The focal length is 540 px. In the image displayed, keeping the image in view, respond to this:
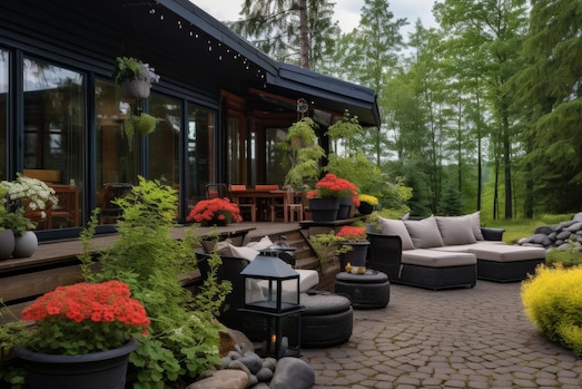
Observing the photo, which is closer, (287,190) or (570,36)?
(287,190)

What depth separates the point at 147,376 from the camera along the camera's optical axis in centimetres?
312

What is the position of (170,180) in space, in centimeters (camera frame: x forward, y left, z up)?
(819, 184, 22)

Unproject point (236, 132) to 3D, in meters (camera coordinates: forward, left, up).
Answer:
(11.17, 1.14, 1.30)

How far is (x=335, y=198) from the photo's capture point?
28.8ft

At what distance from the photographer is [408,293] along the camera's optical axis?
725cm

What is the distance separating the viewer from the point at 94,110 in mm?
6308

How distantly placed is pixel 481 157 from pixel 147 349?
21137 millimetres

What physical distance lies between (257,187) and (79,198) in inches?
192

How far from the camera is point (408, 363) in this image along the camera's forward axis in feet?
14.0

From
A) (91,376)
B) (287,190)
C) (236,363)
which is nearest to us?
(91,376)

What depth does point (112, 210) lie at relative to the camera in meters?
6.43

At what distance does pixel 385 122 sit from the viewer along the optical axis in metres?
24.4

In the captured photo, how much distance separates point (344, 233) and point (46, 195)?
493cm

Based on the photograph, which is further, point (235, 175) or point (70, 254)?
point (235, 175)

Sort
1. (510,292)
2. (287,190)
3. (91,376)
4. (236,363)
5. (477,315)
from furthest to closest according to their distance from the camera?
(287,190), (510,292), (477,315), (236,363), (91,376)

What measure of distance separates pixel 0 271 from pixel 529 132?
53.4ft

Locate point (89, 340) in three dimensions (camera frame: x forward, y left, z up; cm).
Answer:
(254, 95, -69)

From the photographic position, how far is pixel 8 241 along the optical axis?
11.1 feet

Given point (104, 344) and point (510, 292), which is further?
point (510, 292)

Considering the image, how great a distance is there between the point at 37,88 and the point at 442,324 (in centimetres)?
480

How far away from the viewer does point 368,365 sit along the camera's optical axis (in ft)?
13.9

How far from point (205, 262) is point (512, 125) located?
737 inches
